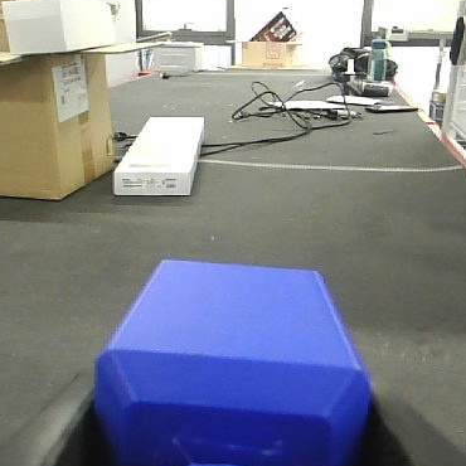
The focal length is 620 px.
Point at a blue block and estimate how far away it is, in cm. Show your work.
Pixel: (229, 365)
Endpoints: (100, 421), (363, 426)
Apparent size = sqrt((363 - 100)^2 + (426 - 421)^2) = 263 px
Actual size ≈ 4.2 cm
Depth = focal length * actual size / apparent size = 620 * 4.2 / 263 = 9.9 cm
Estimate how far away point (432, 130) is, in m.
1.76
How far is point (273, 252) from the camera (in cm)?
89.1
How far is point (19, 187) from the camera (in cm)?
111.2
